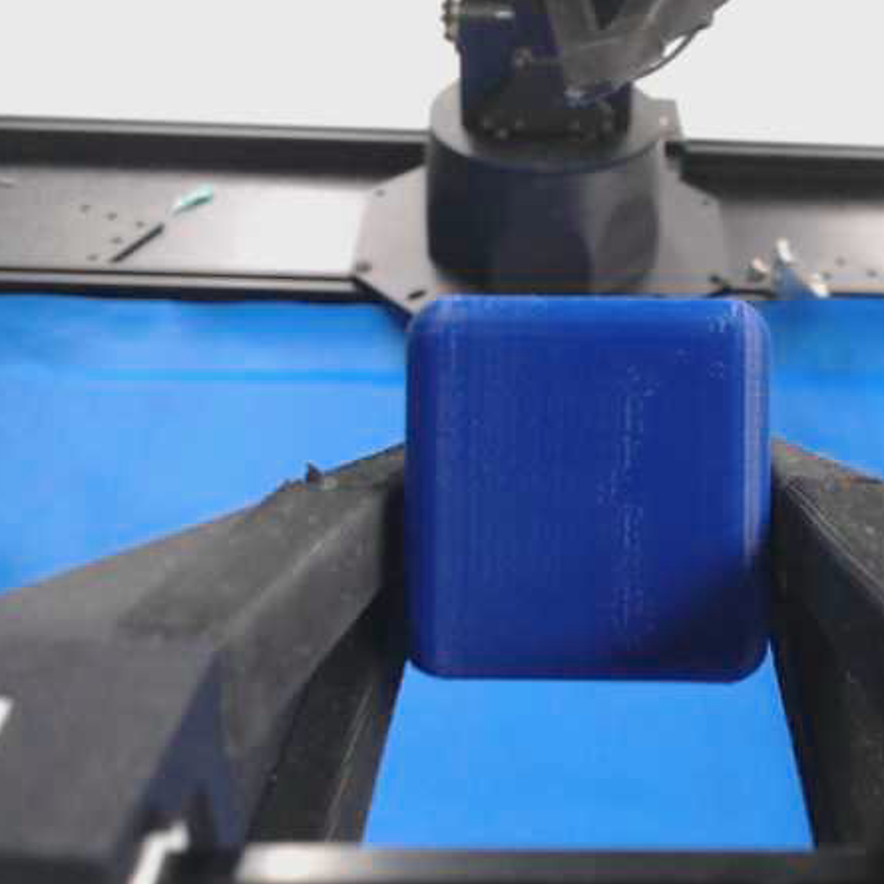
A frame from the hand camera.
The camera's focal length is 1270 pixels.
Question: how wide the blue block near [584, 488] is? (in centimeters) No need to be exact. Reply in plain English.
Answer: The breadth of the blue block near [584, 488] is about 4 centimeters.

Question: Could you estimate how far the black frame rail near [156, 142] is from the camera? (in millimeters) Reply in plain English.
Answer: The black frame rail near [156, 142] is at a depth of 780 millimeters.

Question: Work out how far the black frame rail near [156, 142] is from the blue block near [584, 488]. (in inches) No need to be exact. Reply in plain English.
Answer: The real-world distance between the black frame rail near [156, 142] and the blue block near [584, 488] is approximately 28 inches.

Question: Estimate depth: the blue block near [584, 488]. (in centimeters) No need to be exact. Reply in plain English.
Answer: The estimated depth of the blue block near [584, 488] from the camera is 14 centimeters.

